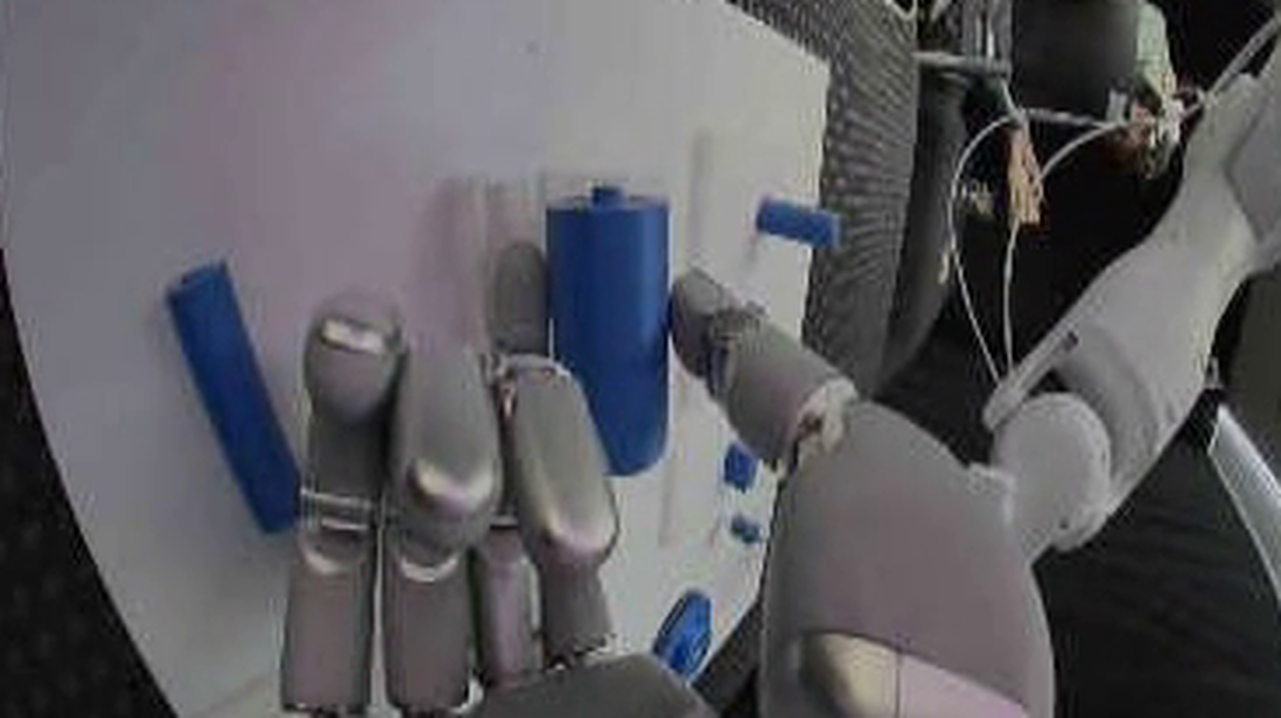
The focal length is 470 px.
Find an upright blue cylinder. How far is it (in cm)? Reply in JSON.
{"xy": [603, 323], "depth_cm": 12.5}
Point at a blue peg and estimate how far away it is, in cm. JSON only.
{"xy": [236, 394], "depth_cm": 7.9}
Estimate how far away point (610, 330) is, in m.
0.13
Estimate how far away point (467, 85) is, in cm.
11.4
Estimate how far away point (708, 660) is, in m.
0.38
